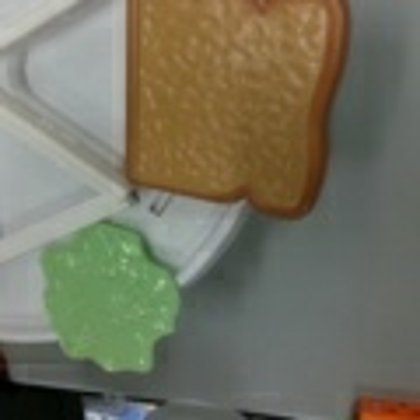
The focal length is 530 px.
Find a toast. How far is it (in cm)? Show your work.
Position in the image: (229, 99)
Endpoints: (131, 108), (327, 108)
Size in pixels = 327 - 131 = 196 px
Actual size ≈ 7.8 cm
Distance from the camera = focal length · actual size / size in pixels = 530 · 7.8 / 196 = 21.1 cm
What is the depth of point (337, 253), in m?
0.329
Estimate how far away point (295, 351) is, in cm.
36.0
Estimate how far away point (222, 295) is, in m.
0.357
